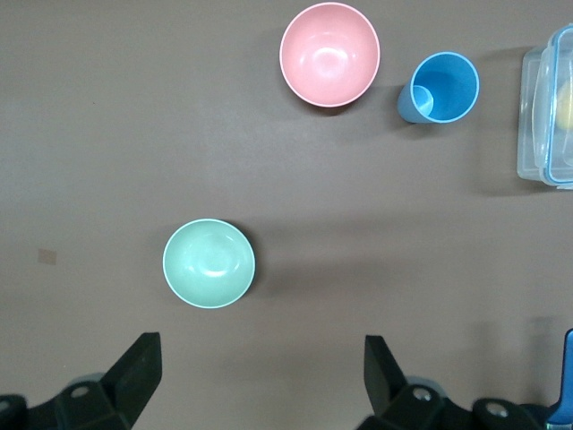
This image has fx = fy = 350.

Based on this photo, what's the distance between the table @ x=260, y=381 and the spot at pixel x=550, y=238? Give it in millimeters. ~527 millimetres
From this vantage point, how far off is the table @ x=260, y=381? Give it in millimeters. ~588 millimetres
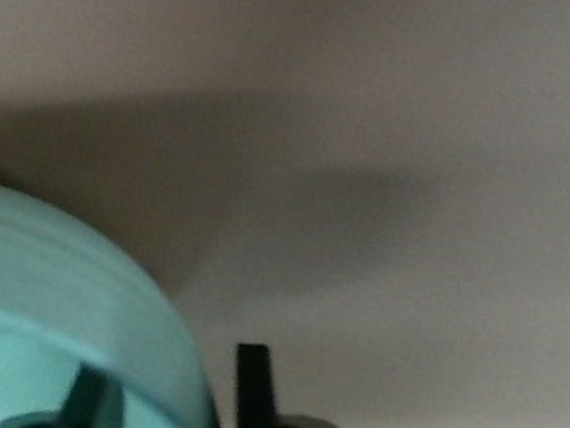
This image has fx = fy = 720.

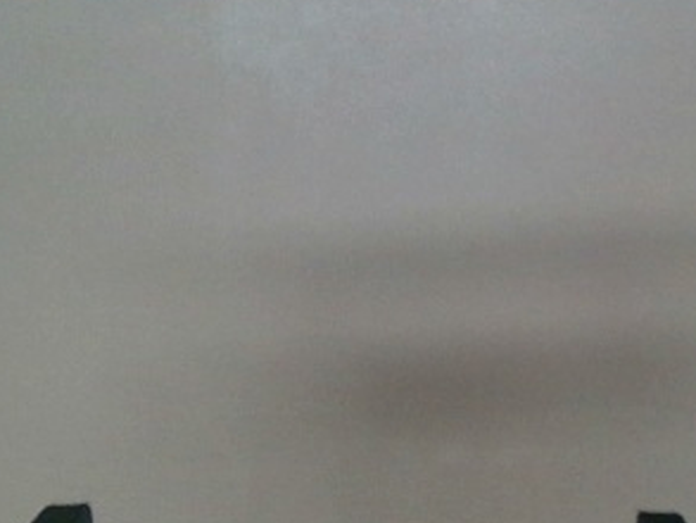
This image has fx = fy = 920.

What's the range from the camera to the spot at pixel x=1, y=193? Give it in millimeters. ~582 millimetres
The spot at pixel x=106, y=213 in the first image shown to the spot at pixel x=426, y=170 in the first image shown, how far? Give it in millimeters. ~513 millimetres
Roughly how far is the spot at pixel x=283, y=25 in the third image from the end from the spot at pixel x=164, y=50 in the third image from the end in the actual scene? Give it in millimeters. ~184 millimetres
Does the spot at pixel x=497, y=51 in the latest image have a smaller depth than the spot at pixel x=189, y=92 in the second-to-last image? No
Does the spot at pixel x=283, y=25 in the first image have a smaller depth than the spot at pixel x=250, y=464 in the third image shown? Yes
